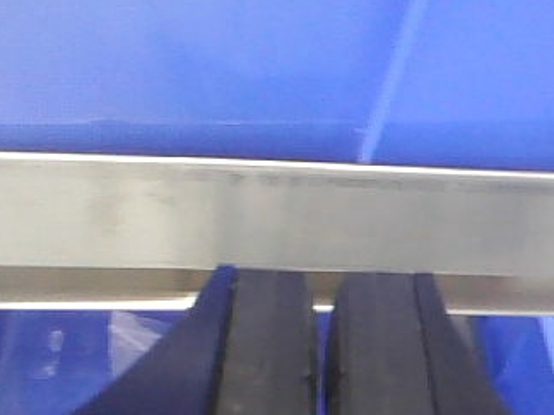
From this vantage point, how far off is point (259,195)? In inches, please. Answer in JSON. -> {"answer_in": 12.1}
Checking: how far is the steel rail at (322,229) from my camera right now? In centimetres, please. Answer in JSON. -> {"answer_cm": 31.7}
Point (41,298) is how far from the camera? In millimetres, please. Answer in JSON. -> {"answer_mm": 327}
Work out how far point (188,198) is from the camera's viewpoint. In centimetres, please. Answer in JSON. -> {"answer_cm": 30.6}
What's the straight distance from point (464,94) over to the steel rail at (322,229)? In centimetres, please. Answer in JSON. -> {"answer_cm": 7.3}
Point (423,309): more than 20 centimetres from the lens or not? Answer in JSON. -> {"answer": false}
